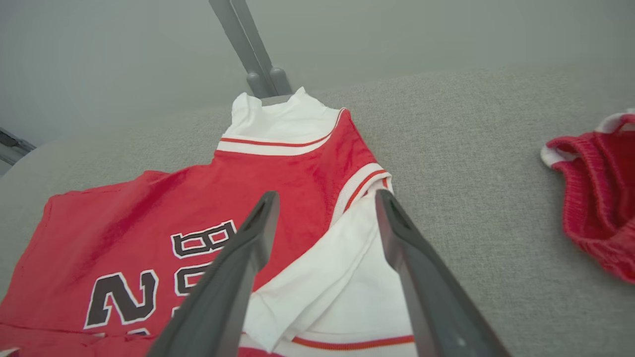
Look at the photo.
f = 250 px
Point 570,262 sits 150 mm from the camera.
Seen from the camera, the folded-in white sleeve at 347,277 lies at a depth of 159 mm.
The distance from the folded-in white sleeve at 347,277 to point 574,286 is 140 mm.
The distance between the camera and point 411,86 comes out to 292 mm.
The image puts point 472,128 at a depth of 226 mm.
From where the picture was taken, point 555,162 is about 180 mm away.
